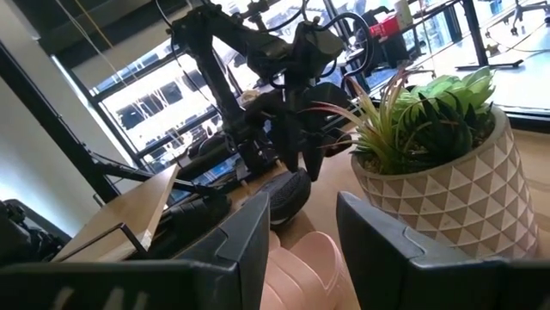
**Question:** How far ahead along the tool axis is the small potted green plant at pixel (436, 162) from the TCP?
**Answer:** Looks like 10.1 cm.

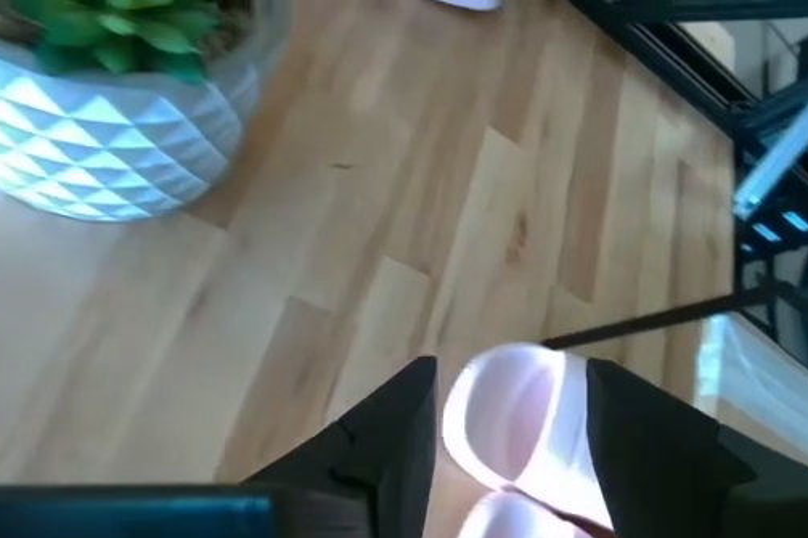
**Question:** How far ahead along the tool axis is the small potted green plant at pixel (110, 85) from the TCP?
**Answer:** Looks like 7.3 cm.

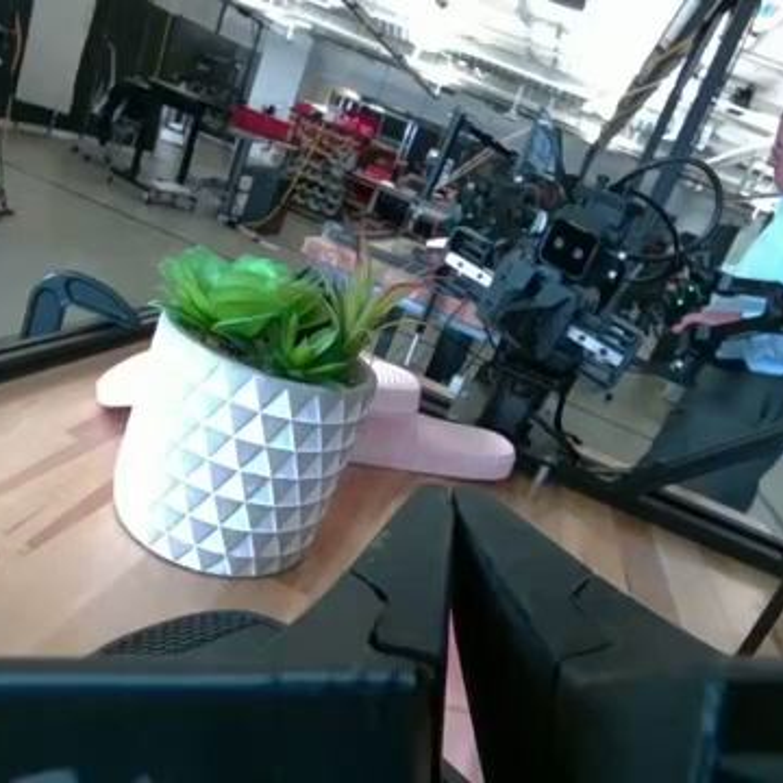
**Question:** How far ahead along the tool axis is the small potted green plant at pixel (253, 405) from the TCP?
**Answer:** Looks like 24.1 cm.

